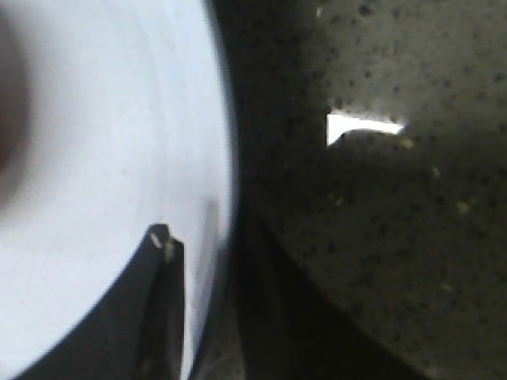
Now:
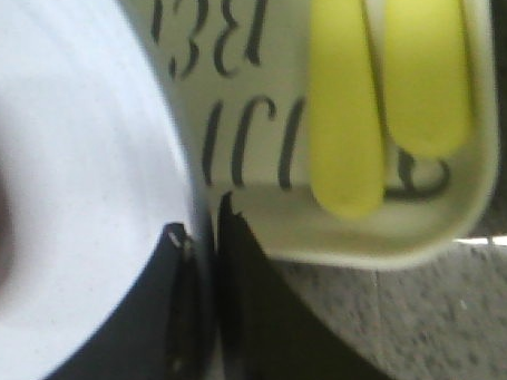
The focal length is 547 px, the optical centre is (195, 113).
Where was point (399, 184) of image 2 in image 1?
out of view
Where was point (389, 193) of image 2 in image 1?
out of view
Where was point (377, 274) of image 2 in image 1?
out of view
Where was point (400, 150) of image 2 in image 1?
out of view
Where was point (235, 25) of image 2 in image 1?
out of view
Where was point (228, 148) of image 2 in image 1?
out of view
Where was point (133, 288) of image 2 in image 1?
on the gripper
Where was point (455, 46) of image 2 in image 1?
out of view
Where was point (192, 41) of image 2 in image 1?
out of view
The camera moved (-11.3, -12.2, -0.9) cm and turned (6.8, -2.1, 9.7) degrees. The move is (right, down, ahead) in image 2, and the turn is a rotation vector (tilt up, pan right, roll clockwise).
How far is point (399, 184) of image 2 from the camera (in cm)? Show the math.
In image 1: out of view, so can't triangulate
Estimated depth ≈ 16.2 cm
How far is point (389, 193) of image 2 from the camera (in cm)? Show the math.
In image 1: out of view, so can't triangulate
Estimated depth ≈ 16.4 cm
